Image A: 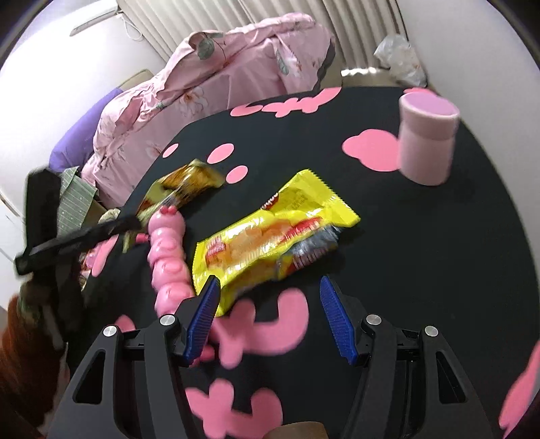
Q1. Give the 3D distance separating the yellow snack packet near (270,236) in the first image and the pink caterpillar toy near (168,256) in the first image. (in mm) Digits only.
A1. 84

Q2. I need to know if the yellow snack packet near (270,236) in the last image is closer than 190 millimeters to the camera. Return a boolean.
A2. true

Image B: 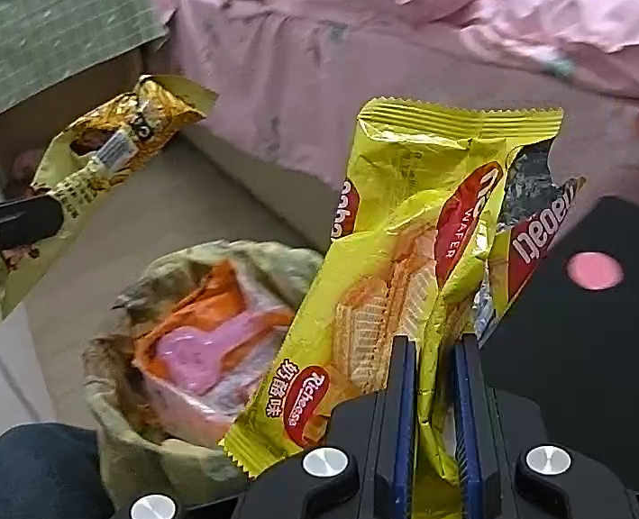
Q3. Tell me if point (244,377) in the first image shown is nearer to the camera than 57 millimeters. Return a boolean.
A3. false

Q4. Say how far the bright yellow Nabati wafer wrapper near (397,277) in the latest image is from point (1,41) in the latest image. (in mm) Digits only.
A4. 1673

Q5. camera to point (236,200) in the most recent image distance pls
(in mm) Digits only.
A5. 1536

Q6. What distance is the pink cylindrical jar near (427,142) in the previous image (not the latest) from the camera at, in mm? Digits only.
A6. 111

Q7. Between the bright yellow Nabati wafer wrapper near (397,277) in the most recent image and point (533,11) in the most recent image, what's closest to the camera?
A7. bright yellow Nabati wafer wrapper near (397,277) in the most recent image

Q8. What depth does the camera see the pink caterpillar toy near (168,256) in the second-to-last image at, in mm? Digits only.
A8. 154

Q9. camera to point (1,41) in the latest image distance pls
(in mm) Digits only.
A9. 1351

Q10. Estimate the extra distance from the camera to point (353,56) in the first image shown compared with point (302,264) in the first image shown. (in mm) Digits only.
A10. 1250

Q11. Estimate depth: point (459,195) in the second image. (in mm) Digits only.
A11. 140

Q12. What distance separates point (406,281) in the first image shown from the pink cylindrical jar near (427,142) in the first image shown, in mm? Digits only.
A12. 100

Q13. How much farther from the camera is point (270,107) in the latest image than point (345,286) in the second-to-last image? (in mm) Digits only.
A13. 1028

